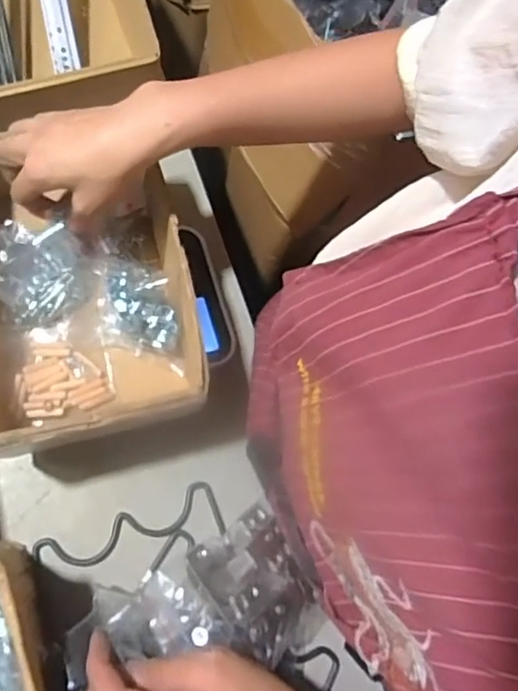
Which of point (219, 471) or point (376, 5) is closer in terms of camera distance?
point (219, 471)

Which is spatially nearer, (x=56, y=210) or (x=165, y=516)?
(x=56, y=210)

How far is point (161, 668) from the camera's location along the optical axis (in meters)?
0.410

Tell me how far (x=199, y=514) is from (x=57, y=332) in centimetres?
19.0

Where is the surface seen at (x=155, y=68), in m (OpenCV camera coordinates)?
(-0.100, -0.270, 0.514)

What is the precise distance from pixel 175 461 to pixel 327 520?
0.205m

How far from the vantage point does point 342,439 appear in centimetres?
31.8

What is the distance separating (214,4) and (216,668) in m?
0.668

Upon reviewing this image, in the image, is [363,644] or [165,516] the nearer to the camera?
[363,644]

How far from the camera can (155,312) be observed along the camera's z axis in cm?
46.4

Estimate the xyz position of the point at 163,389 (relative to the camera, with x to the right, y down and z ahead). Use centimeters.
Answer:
(-8.2, 3.5, 48.8)

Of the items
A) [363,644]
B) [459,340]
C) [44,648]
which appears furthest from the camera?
[44,648]

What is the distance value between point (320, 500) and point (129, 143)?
24.8 centimetres

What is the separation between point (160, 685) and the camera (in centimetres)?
40.2

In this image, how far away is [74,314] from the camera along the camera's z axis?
0.485 m

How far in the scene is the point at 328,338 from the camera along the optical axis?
318 millimetres

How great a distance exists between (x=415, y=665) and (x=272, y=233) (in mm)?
495

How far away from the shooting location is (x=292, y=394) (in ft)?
1.252

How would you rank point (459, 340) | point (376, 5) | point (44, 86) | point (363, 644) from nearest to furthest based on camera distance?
point (459, 340) < point (363, 644) < point (44, 86) < point (376, 5)

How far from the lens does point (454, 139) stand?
1.161 feet

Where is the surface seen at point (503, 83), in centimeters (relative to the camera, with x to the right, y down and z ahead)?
(14.0, -15.2, 33.4)

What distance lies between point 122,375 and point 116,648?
0.187m

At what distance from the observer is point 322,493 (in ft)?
1.135
